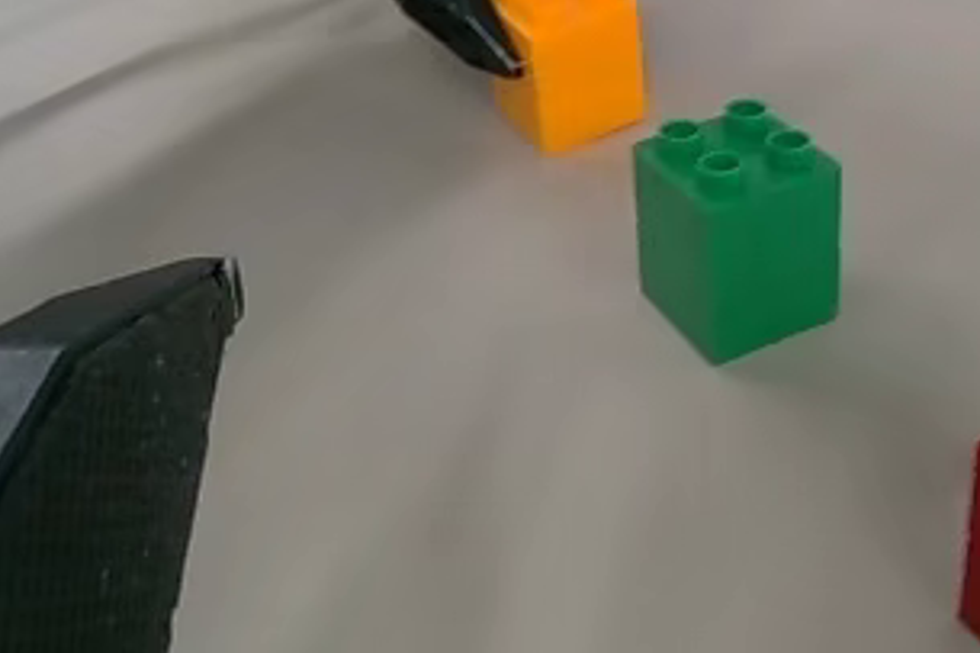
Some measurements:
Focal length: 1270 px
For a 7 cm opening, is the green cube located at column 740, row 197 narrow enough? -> yep
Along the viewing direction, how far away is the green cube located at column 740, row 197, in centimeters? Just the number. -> 24
